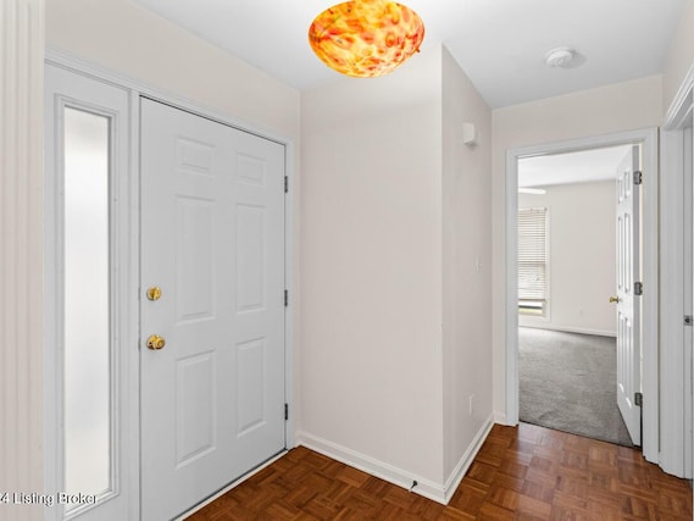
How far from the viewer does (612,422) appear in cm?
280

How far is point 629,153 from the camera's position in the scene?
8.28 feet

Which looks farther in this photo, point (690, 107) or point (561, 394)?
point (561, 394)

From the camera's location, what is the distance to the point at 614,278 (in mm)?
5646

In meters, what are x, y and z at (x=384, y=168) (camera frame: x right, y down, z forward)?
(0.22, -0.52, 2.17)

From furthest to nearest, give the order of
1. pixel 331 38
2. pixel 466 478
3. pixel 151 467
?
pixel 466 478 > pixel 151 467 > pixel 331 38

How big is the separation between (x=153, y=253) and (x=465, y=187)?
1.73 meters

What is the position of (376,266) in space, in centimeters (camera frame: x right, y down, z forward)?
(17, 4, 222)

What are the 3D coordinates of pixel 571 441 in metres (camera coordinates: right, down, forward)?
(1.52, 1.22, 2.55)

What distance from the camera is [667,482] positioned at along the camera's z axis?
82.4 inches

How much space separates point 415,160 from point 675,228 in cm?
156

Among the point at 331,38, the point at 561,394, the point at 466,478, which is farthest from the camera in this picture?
the point at 561,394

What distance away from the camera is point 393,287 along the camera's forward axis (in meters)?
2.15

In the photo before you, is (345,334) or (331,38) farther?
(345,334)

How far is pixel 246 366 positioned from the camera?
87.5 inches

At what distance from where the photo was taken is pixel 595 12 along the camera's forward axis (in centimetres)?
172

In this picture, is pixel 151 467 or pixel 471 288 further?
pixel 471 288

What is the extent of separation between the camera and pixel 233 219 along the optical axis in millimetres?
2117

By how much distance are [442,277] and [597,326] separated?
512 cm

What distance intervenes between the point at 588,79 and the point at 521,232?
14.4ft

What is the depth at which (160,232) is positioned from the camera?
180 centimetres

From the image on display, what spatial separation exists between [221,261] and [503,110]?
7.43ft

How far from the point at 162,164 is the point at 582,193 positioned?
6055 millimetres
